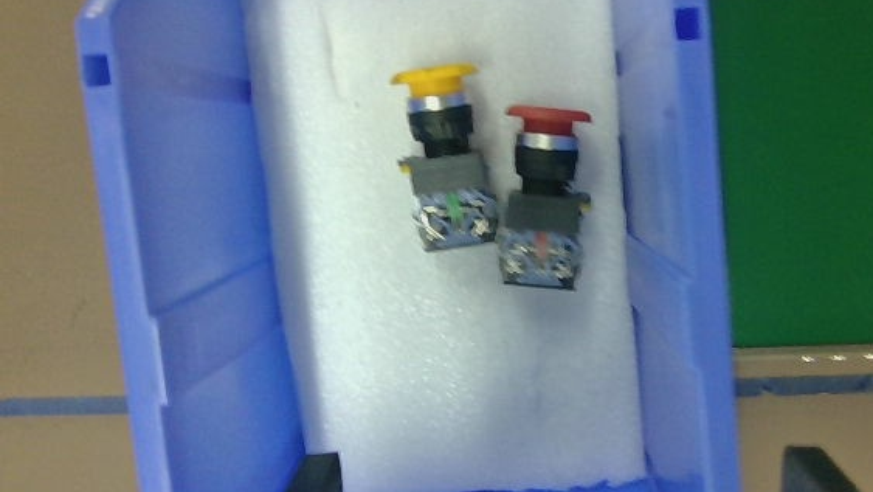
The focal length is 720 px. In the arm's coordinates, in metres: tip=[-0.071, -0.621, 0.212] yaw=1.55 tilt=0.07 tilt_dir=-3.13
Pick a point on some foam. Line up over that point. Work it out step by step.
Foam: at (450, 381)
Where the gripper would land: (530, 311)
Error right in the image ≈ -0.040 m
Error up in the image ≈ -0.033 m
Image right, in the arm's axes = (cos(yaw), sin(yaw)) = (cos(1.55), sin(1.55)) = (0.021, 1.000)
Image up, in the arm's axes = (-sin(yaw), cos(yaw)) = (-1.000, 0.021)
Move = error right · image right + error up · image up = -0.040 · (0.021, 1.000) + (-0.033) · (-1.000, 0.021) = (0.032, -0.041) m
Goal = tip + move = (-0.071, -0.621) + (0.032, -0.041) = (-0.039, -0.662) m
Length of the move = √(0.032² + (-0.041)²) = 0.052 m
Lined up before the move (within 0.02 m)? 0.052 ≥ 0.02, so no
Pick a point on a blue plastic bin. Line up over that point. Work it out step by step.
Blue plastic bin: at (211, 399)
Where the gripper would land: (530, 311)
Error right in the image ≈ -0.131 m
Error up in the image ≈ -0.021 m
Image right, in the arm's axes = (cos(yaw), sin(yaw)) = (cos(1.55), sin(1.55)) = (0.021, 1.000)
Image up, in the arm's axes = (-sin(yaw), cos(yaw)) = (-1.000, 0.021)
Move = error right · image right + error up · image up = -0.131 · (0.021, 1.000) + (-0.021) · (-1.000, 0.021) = (0.018, -0.131) m
Goal = tip + move = (-0.071, -0.621) + (0.018, -0.131) = (-0.053, -0.752) m
Length of the move = √(0.018² + (-0.131)²) = 0.132 m
Lined up before the move (within 0.02 m)? 0.132 ≥ 0.02, so no
